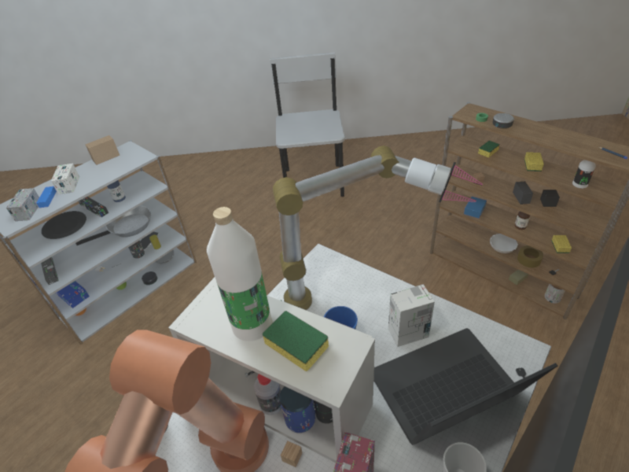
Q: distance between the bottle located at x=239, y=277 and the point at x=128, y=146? Around 1.840 m, point to point.
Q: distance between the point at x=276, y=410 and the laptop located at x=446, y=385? Around 0.422 m, point to point.
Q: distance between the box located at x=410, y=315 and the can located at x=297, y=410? Around 0.369 m, point to point.
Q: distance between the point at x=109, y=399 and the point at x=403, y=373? Around 1.603 m, point to point.
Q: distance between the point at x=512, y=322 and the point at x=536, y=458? Around 1.559 m, point to point.
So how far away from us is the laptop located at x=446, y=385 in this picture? Maybe 1.120 m.
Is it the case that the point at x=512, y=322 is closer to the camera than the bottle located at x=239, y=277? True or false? false
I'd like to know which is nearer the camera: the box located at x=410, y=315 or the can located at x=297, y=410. The can is nearer.
